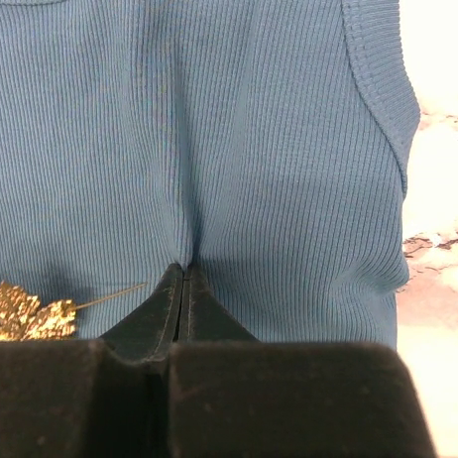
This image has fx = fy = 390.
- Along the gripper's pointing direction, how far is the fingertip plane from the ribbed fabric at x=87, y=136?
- 3.1 cm
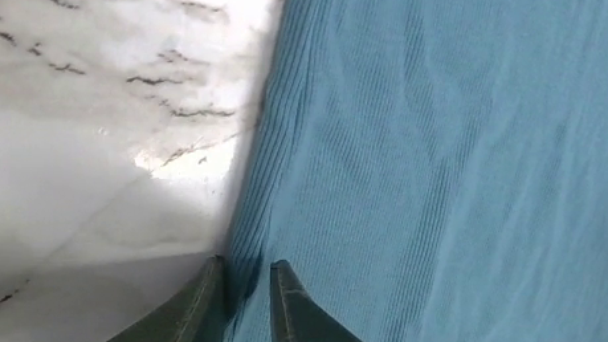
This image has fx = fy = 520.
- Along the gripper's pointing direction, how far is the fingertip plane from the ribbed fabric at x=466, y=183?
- 5.4 cm
